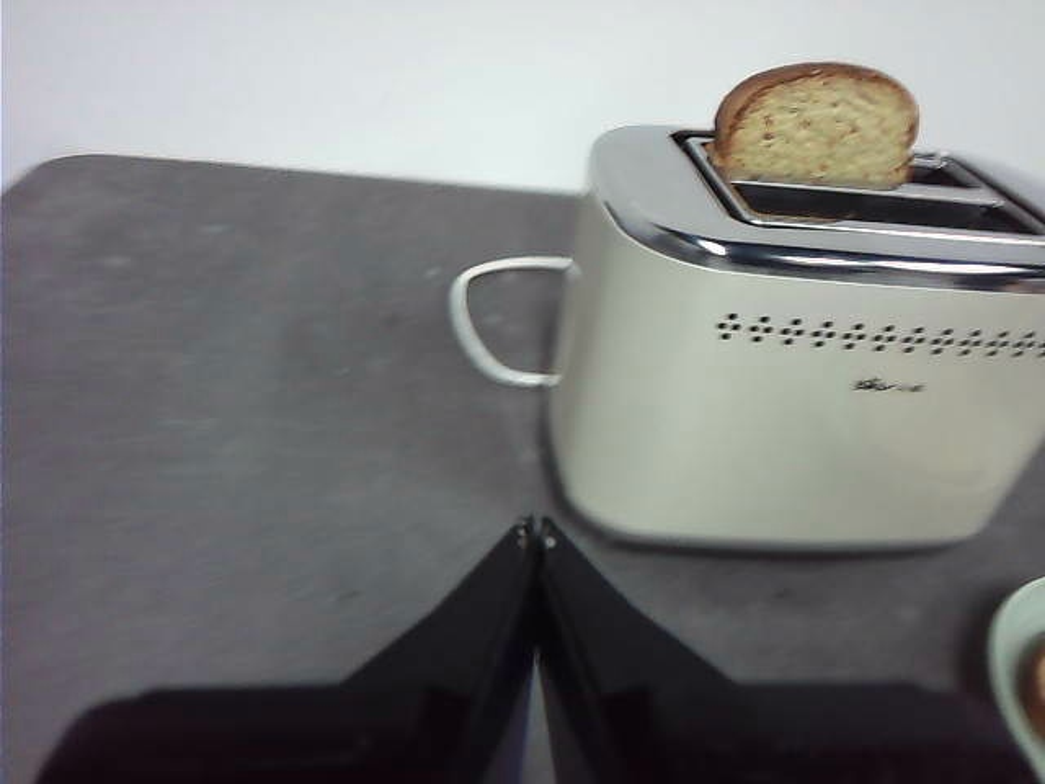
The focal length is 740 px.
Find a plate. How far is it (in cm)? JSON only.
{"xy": [1018, 624], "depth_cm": 36.7}
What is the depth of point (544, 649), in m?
0.110
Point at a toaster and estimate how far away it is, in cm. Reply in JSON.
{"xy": [800, 366], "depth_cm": 31.8}
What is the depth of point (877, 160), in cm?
37.2
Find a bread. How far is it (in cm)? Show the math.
Location: (825, 123)
Edge pixels: (716, 116), (916, 129)
Size in pixels = sqrt((916 - 716)^2 + (129 - 116)^2) = 200 px
Real size ≈ 10.0 cm
Depth = focal length * real size / size in pixels = 740 * 10.0 / 200 = 37.0 cm
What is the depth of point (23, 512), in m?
0.385
